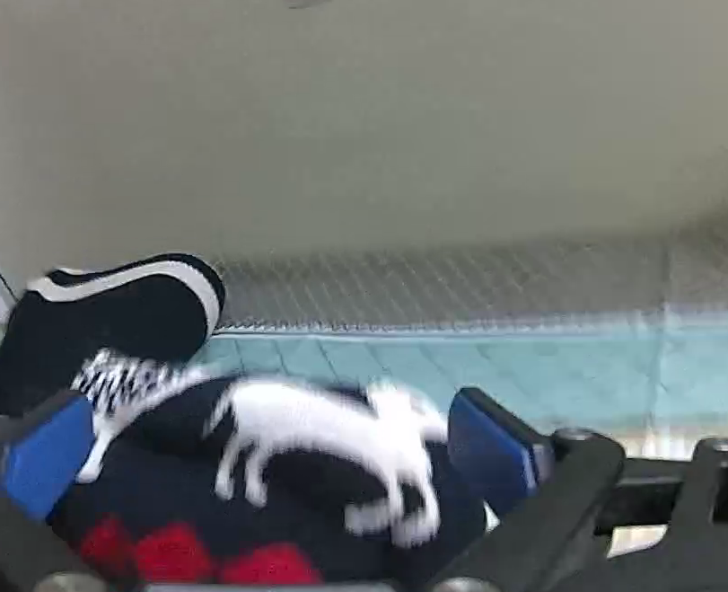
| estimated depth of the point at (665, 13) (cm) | 30 |
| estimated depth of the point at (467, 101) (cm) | 37 |
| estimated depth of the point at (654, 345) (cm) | 29 |
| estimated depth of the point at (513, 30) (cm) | 34 |
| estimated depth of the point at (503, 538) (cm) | 7 |
